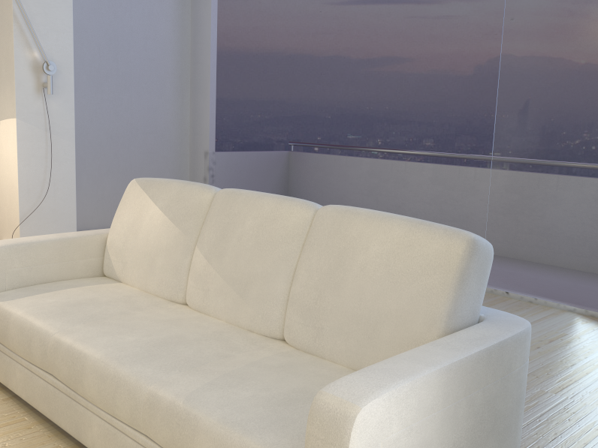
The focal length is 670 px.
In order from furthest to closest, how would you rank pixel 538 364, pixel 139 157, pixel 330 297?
pixel 139 157
pixel 538 364
pixel 330 297

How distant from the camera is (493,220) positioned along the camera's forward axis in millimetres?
4578

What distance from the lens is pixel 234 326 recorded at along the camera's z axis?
2464 mm

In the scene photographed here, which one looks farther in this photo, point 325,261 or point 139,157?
point 139,157

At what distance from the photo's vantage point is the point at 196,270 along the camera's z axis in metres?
2.66

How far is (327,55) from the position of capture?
9745 millimetres

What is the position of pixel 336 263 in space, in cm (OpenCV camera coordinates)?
(12, 13, 218)

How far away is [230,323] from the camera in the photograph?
8.15 ft

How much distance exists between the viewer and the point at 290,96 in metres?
9.88

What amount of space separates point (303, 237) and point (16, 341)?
1171 mm

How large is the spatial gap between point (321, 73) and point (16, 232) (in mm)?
6635

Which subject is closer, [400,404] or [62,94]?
[400,404]

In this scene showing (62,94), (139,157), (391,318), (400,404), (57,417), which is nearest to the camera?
(400,404)

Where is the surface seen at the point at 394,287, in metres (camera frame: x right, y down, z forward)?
(0.29, 0.19, 2.01)

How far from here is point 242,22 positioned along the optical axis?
977 centimetres

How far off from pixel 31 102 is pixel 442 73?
23.1ft

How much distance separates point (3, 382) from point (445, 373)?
191 centimetres

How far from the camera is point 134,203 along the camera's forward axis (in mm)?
3065

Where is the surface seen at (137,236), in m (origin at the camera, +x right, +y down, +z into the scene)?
(-0.72, 0.06, 2.96)

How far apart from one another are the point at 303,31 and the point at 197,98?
3526 mm

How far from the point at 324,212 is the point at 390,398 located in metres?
0.96

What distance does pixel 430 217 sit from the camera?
6.24 m

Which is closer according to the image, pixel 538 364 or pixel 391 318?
pixel 391 318
